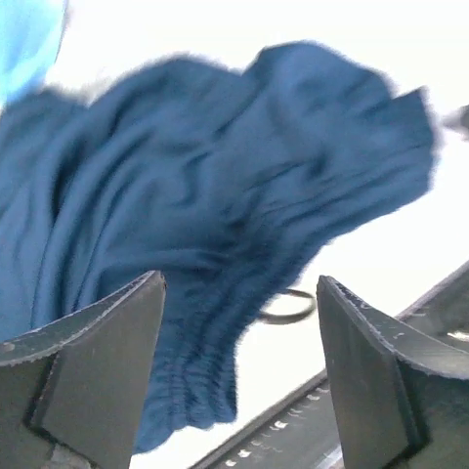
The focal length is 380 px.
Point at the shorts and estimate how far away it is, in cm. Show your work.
Location: (199, 195)
Edges: (47, 89), (284, 288)
Size in the image = √((284 - 47)² + (288 - 89)²) = 309 px
Physical size ≈ 21.7 cm
Depth = focal length · physical size / size in the image = 380 · 21.7 / 309 = 26.7 cm
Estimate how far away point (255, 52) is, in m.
0.329
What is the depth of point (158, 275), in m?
0.143
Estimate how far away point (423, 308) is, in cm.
40.8
